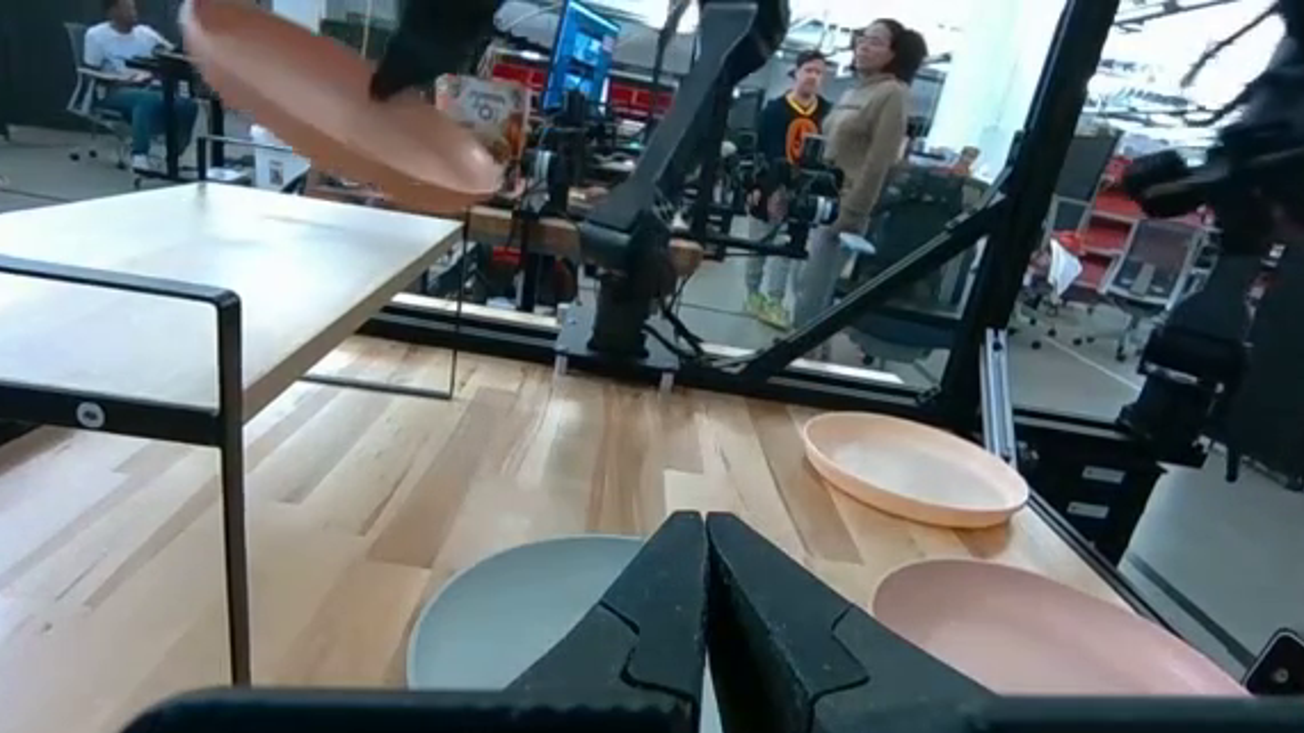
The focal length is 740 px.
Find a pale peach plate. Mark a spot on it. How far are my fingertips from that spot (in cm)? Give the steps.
Where the fingertips would meet: at (712, 545), depth ≈ 11.0 cm
Pale peach plate: at (896, 464), depth ≈ 67.4 cm
Forward = object depth − fingertip depth = 67.4 − 11.0 = 56.4 cm
Right of the fingertips ≈ 22.0 cm
Down from the fingertips ≈ 2.5 cm
Straight-line distance = √(forward² + right² + down²) = √(56.4² + 22.0² + 2.5²) = 60.6 cm
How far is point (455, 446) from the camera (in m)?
0.56
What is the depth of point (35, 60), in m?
4.33
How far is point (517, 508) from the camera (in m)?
0.49
